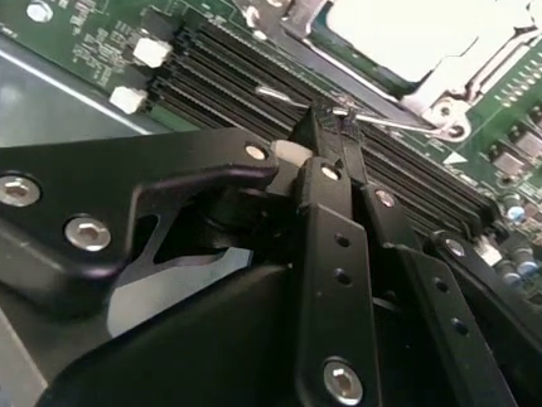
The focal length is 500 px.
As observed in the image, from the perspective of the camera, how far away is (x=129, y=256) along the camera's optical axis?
0.07 meters

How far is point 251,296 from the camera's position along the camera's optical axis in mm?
80

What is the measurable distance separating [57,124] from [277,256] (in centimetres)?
10.7

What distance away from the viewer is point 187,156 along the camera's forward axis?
9.8 centimetres

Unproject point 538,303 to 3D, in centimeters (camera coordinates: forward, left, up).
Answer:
(23.2, -12.6, -4.7)

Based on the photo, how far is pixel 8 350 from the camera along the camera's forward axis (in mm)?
68

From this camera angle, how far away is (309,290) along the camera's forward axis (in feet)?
0.25

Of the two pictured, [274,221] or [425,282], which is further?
[274,221]

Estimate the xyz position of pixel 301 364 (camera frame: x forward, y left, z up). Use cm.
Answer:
(6.4, -0.4, -2.0)

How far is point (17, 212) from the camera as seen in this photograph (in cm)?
6.9

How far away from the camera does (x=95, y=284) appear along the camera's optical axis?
69mm

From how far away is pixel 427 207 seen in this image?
7.92 inches

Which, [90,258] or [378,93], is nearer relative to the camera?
[90,258]

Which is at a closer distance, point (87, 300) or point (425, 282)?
point (87, 300)

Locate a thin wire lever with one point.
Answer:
(395, 125)

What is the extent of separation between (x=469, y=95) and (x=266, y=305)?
0.399 ft

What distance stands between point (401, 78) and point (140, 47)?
0.278ft
